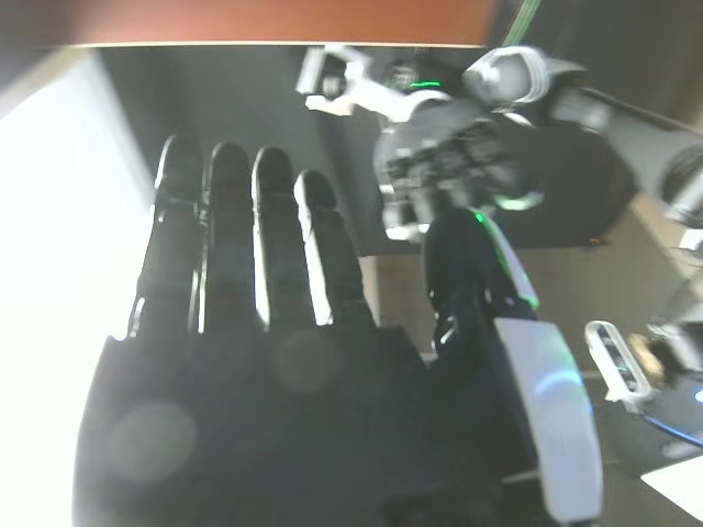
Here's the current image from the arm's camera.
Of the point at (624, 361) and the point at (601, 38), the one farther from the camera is the point at (601, 38).
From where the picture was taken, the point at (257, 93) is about 74.8 cm away.
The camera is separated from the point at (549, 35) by 69.7 cm.
